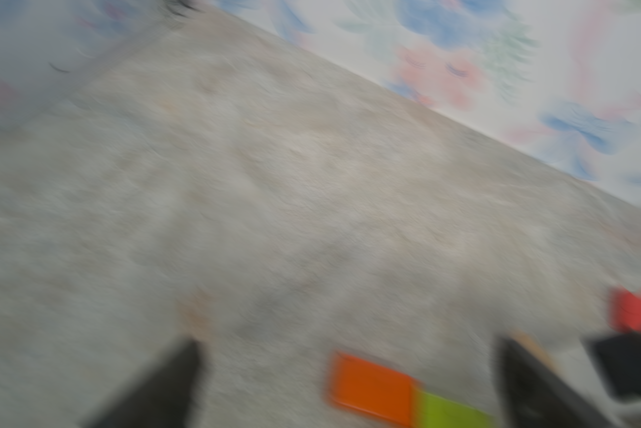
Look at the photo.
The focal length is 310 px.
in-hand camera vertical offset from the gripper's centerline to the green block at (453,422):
6.0 inches down
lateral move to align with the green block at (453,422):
2.8 inches right
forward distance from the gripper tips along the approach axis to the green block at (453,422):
2.2 inches
